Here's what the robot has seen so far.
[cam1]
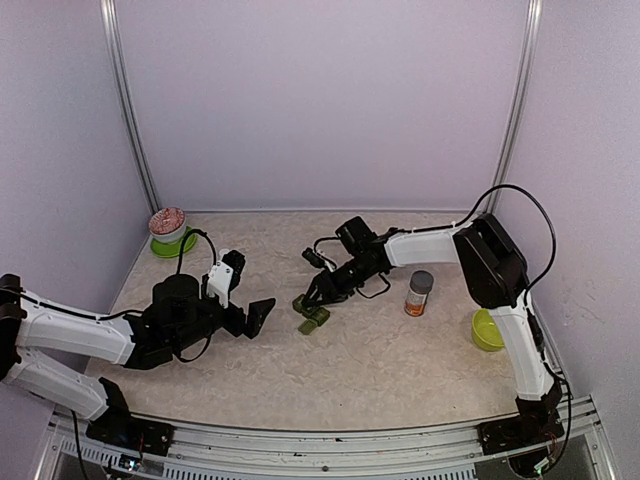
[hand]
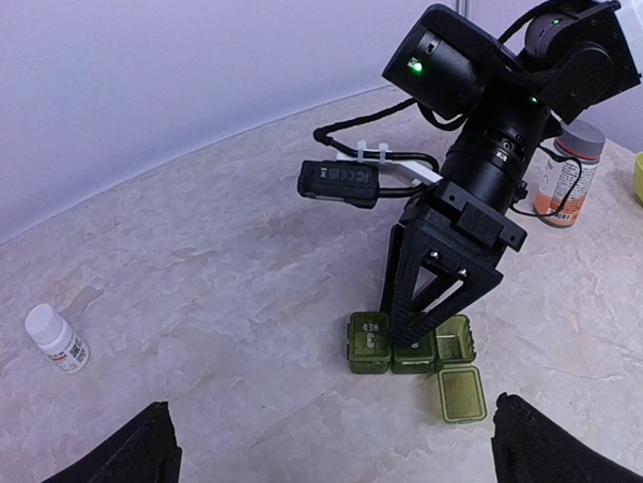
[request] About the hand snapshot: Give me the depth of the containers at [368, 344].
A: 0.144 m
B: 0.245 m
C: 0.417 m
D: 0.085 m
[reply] B
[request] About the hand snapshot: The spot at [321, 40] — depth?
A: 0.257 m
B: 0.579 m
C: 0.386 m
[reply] B
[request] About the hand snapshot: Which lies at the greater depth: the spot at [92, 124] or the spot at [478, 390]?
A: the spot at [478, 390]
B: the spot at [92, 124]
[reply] B
